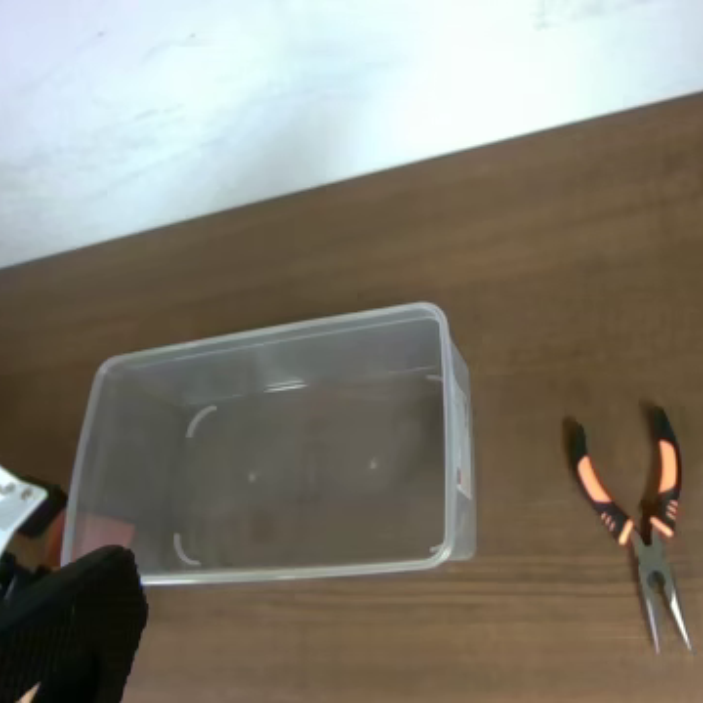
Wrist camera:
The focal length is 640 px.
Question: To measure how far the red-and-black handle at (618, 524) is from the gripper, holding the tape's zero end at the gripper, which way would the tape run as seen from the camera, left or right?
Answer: right

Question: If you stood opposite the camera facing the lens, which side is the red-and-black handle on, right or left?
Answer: left

